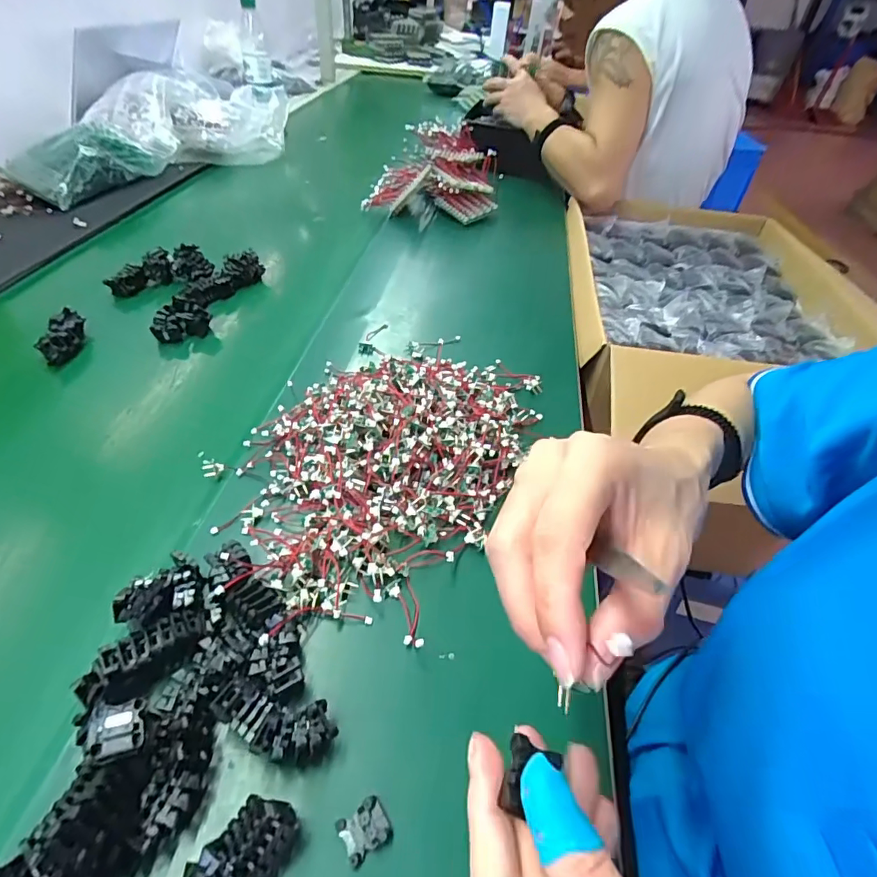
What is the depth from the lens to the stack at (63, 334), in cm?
52.7
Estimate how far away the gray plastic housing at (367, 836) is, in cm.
25.5
